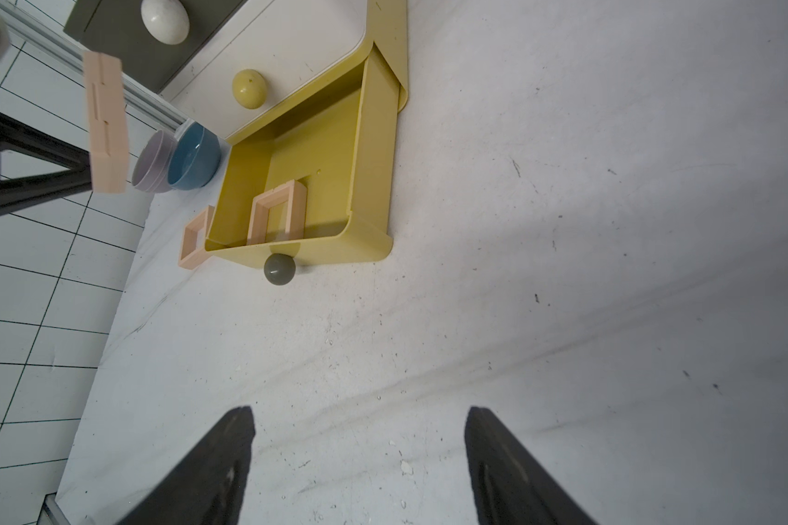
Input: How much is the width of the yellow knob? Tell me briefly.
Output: Best guess: 0.028 metres.
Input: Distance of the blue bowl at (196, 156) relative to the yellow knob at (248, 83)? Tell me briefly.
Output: Approximately 0.278 metres.
